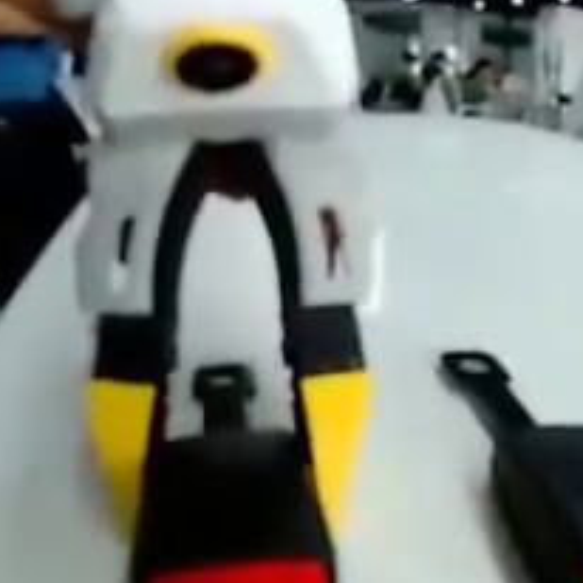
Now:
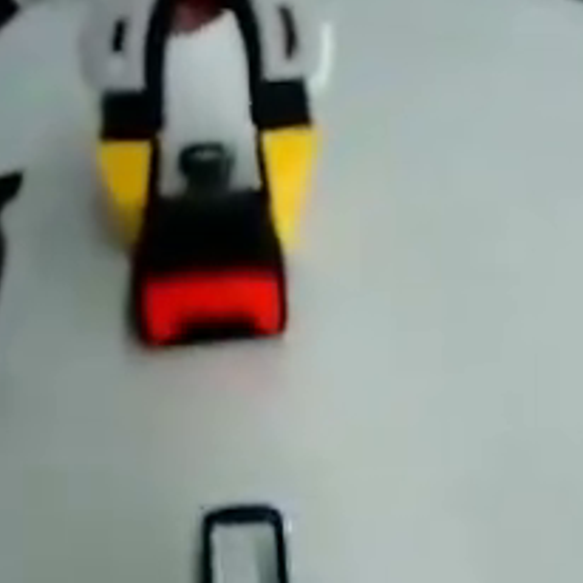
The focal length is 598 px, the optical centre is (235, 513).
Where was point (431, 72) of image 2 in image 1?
out of view
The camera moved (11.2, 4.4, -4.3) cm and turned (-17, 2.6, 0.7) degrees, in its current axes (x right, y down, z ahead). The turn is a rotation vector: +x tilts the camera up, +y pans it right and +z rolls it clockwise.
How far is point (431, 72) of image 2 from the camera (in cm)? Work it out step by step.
Same point in image 1: out of view, so can't triangulate
Depth: about 35.6 cm
